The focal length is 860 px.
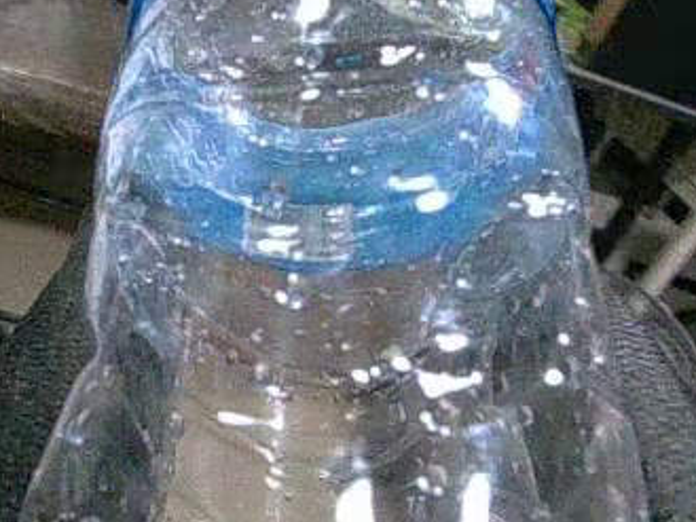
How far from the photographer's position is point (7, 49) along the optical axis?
103.0cm

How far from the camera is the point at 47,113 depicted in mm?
1028

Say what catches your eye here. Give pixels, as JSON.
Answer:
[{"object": "bottle", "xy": [337, 229]}]

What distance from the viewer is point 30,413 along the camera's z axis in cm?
6.6

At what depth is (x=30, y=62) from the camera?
102.9cm

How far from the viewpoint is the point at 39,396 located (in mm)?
67

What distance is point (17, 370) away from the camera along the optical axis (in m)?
0.07
